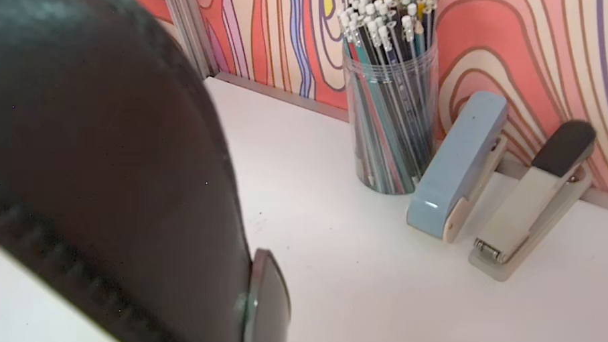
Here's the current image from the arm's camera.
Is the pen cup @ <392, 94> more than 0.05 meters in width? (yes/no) Yes
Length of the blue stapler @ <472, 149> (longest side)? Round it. 0.15 meters
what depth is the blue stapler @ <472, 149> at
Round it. 0.42 meters
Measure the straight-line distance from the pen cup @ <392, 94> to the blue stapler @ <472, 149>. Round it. 0.10 meters
